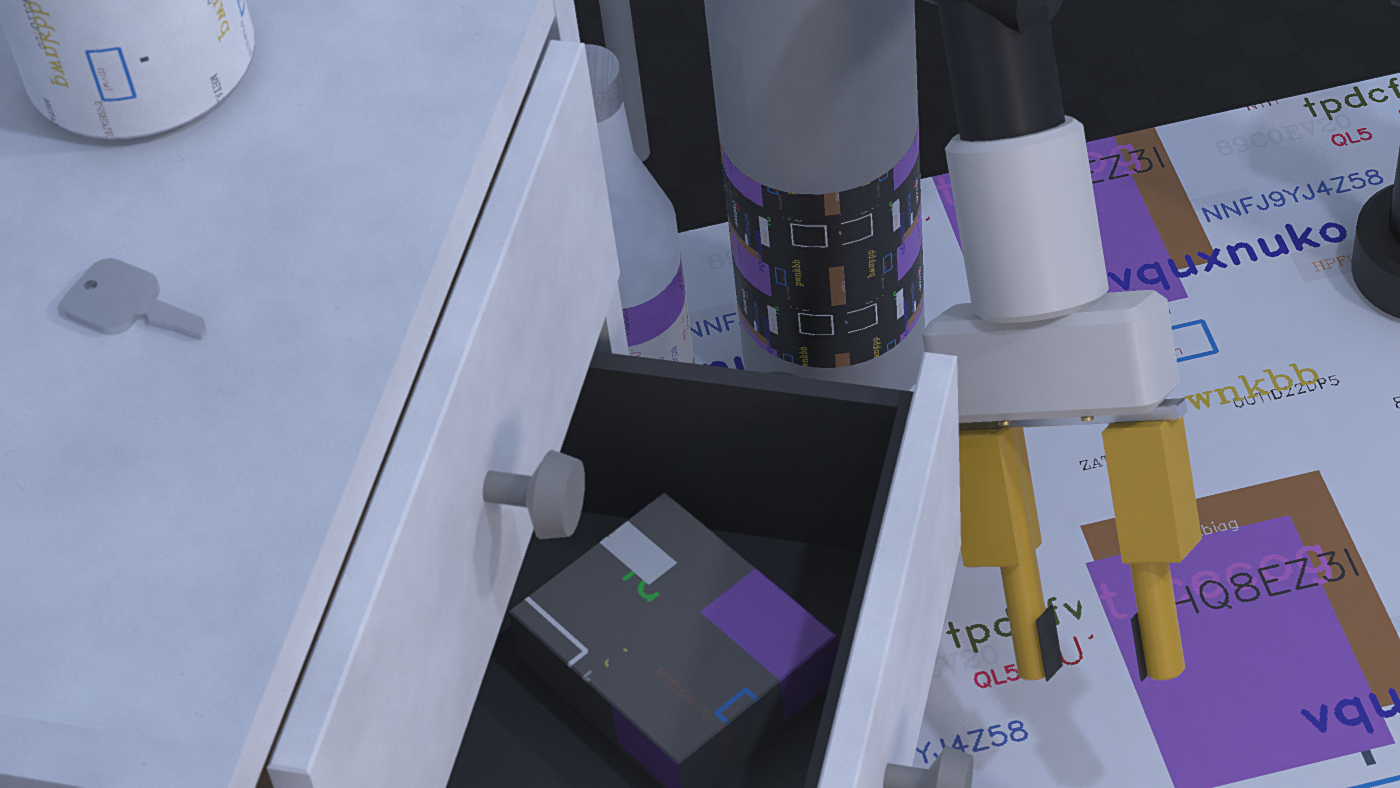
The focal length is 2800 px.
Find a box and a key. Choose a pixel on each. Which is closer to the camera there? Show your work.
Box: at (675, 647), depth ≈ 102.1 cm
Key: at (124, 301), depth ≈ 82.8 cm
Compare the depths: 82.8 < 102.1
Closer: key
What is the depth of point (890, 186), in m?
1.218
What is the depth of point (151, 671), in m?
0.745
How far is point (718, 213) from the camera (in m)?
2.719
